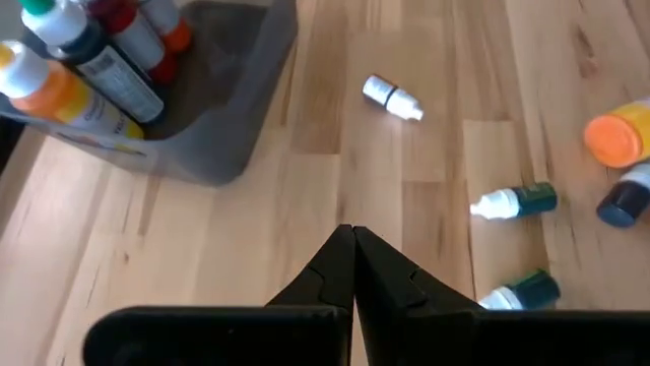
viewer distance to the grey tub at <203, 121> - 0.181 meters
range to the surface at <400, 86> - 0.259 meters
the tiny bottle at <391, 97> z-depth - 0.238 meters
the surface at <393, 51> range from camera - 0.274 meters
